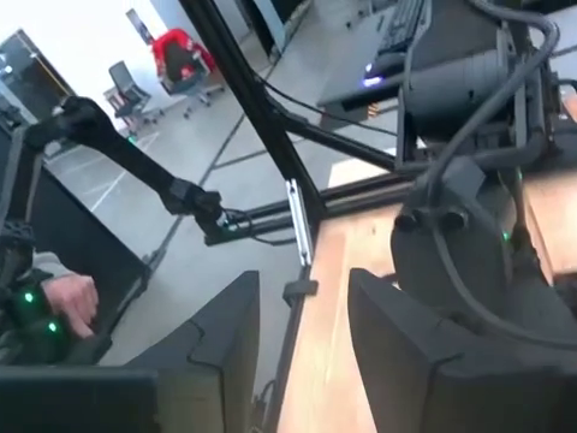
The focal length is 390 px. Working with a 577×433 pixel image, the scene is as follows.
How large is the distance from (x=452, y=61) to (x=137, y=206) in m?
3.871

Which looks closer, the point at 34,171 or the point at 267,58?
the point at 34,171

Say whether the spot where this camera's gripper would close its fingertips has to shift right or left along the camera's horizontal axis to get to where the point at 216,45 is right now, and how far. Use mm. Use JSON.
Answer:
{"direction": "left", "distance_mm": 110}

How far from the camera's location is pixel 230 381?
0.198 ft

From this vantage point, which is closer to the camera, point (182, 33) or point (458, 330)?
point (458, 330)

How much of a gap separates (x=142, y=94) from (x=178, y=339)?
612.4 centimetres

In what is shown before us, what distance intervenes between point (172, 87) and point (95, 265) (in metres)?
4.000

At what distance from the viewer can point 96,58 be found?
16.783 ft

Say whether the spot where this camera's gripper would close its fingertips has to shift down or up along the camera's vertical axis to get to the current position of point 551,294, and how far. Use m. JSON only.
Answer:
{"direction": "down", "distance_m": 0.029}

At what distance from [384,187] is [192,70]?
5.596 meters

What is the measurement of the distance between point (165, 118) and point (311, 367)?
574.7 cm

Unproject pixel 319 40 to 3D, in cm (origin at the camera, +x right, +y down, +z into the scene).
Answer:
(37.5, -219.6, 488.0)

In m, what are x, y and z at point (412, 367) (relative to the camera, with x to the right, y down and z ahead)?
(0.022, 0.027, 0.070)

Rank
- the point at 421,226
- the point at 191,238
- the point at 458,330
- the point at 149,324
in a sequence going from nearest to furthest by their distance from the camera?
the point at 458,330 → the point at 421,226 → the point at 149,324 → the point at 191,238

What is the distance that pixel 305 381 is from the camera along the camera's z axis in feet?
1.704

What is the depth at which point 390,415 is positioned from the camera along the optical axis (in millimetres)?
79

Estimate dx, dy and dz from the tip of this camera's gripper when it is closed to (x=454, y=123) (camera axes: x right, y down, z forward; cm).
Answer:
(10.3, -8.0, 14.9)

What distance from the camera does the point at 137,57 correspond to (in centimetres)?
546.4

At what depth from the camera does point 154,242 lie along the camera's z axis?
3.017 metres

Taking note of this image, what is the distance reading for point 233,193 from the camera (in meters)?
3.096

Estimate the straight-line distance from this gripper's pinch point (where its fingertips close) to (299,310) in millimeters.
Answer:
526

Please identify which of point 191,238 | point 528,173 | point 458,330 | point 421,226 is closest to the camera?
point 458,330

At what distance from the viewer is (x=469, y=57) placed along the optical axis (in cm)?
25.0

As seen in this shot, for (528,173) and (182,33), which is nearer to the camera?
(528,173)

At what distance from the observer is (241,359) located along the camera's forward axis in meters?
0.068

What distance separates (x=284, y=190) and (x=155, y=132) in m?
3.410

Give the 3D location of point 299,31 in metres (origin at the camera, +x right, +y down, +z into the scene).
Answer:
(0.151, -2.567, 5.430)
